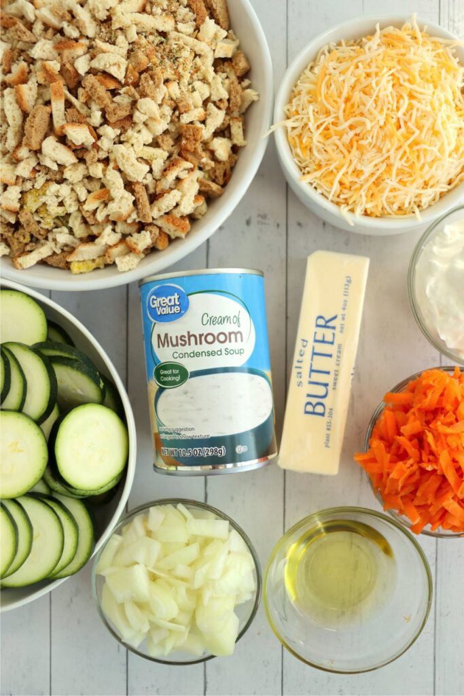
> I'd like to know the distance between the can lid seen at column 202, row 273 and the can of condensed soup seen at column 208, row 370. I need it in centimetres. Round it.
5
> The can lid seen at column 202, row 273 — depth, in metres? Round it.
0.44
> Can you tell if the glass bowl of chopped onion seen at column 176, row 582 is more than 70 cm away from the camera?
No
